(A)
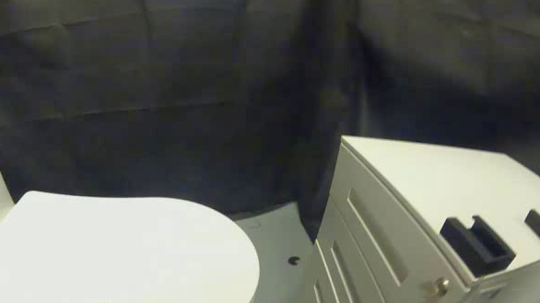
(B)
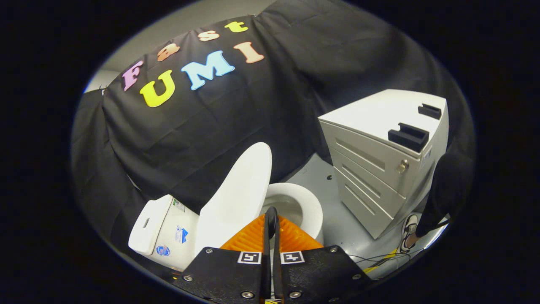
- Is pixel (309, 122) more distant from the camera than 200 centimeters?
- Nope.
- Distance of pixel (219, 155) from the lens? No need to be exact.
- About 99 centimeters.
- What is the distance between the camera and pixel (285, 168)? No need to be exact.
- About 126 centimeters.
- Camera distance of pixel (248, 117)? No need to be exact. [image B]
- About 99 centimeters.
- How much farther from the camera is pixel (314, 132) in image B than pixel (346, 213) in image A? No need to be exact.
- 76 centimeters.
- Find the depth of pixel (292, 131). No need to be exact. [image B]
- About 118 centimeters.
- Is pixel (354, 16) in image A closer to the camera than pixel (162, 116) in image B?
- Nope.
